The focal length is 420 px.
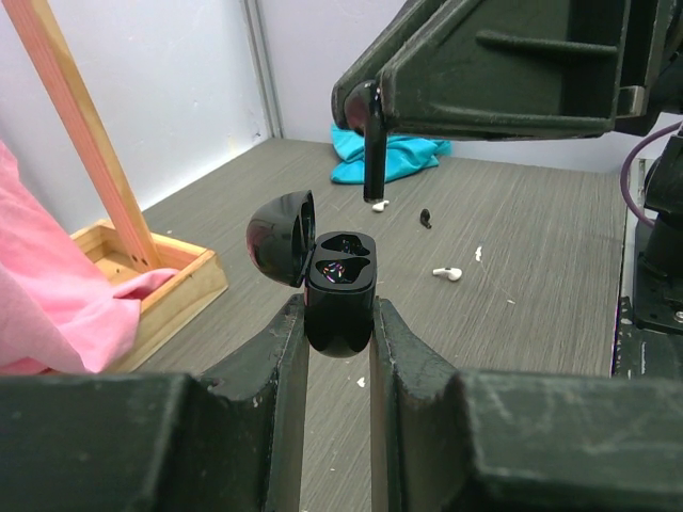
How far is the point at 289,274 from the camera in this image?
115 millimetres

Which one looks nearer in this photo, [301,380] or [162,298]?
[301,380]

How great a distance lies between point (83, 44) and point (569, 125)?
0.710 metres

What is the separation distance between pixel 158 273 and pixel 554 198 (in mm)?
540

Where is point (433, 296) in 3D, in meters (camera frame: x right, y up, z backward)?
(0.101, -0.041, -0.460)

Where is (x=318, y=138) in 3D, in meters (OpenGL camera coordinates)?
(-0.054, 0.277, -0.961)

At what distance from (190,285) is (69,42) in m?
0.426

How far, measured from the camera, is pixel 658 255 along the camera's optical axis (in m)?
0.424

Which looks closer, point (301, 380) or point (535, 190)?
point (301, 380)

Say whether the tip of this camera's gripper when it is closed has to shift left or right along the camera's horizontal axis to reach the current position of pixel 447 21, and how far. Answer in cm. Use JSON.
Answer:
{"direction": "right", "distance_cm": 3.0}

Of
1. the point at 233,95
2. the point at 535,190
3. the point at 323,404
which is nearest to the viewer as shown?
the point at 323,404

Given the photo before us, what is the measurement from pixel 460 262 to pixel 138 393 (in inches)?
19.56

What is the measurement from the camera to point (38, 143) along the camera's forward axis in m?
0.585

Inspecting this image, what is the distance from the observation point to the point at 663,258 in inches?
16.58

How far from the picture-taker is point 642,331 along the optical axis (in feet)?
1.273

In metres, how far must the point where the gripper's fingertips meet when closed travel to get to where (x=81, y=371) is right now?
0.268

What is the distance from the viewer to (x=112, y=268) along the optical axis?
56.6cm

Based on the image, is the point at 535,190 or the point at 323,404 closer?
the point at 323,404

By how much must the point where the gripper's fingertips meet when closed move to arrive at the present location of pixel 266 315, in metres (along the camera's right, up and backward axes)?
(-0.082, -0.046, -0.316)

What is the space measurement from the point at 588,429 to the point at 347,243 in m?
0.105

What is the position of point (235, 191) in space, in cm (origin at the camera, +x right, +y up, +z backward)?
(-18.8, 11.9, -74.0)

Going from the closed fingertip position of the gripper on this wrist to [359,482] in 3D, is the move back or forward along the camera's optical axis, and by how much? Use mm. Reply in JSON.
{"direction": "forward", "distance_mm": 154}

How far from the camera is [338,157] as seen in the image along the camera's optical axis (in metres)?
0.818

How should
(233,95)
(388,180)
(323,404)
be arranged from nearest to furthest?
(323,404) → (388,180) → (233,95)

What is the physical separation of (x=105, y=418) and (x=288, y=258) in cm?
8.2

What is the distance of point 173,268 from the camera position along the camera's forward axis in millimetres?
516

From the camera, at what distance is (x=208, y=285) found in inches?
18.95
